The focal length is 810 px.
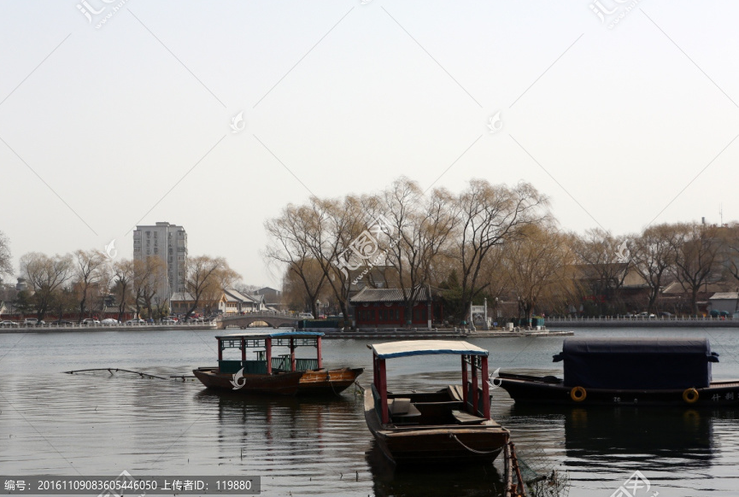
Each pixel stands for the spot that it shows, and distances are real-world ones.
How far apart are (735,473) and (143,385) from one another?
30.2 meters

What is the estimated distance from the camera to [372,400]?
21982mm

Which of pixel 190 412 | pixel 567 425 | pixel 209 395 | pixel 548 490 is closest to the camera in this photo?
pixel 548 490

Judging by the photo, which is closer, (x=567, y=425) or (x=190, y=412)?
(x=567, y=425)

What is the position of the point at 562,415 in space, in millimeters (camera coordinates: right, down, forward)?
(6384, 5524, 26732)

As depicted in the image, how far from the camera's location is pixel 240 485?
17.2m

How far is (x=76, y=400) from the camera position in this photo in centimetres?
3378

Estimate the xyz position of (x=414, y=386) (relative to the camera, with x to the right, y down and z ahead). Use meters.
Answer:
(2.00, 6.10, 35.72)

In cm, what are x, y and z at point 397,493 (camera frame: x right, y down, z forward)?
(56, 488, 1611)

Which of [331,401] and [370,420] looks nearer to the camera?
[370,420]

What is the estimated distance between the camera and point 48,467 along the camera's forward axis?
1916cm

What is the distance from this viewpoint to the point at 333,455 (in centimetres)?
2012

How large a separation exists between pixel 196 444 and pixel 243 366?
12.5 metres

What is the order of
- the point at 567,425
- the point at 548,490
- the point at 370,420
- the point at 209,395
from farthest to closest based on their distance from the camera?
the point at 209,395, the point at 567,425, the point at 370,420, the point at 548,490

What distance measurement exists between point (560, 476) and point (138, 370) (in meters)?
39.1

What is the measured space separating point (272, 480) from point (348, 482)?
1.75m

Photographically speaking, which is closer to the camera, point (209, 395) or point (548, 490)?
point (548, 490)

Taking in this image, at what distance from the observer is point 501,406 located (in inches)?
1151

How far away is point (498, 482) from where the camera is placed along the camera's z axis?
16660mm

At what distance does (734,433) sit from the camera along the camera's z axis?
75.6 feet

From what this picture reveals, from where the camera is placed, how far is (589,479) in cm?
1718

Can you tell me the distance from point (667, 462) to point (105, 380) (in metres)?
33.0

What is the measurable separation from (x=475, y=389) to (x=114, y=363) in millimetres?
46472
